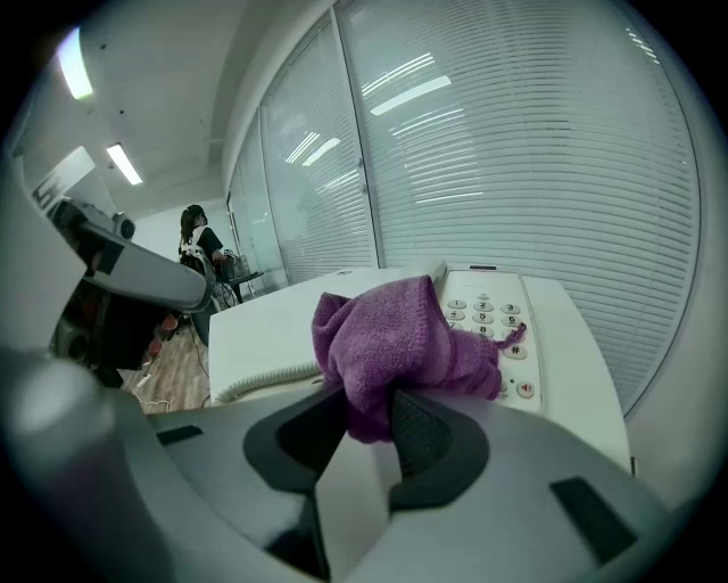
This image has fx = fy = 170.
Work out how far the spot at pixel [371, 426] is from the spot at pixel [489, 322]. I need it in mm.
146 mm
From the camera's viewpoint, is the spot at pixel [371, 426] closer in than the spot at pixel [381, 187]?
yes
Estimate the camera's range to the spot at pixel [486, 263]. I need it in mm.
449 mm
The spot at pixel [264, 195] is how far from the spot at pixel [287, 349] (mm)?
1678 mm
